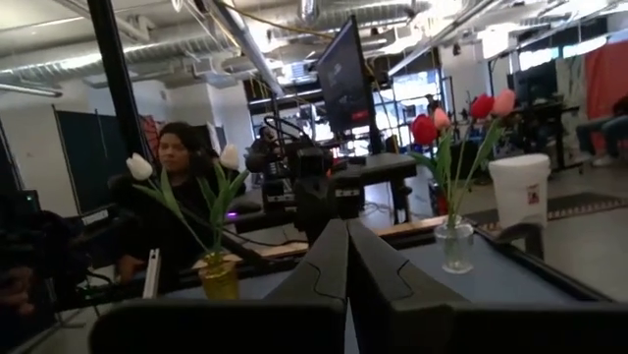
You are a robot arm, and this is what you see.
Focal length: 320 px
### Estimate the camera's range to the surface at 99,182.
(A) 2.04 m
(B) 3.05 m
B

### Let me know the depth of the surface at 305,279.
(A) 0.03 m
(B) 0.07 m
B

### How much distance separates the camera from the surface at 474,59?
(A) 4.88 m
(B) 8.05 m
A

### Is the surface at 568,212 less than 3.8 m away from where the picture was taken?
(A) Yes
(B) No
A

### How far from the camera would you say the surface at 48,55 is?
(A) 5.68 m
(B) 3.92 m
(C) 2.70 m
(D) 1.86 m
B

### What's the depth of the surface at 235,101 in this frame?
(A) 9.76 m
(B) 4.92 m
B

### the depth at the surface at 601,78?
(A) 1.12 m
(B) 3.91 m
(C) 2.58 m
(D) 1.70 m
B

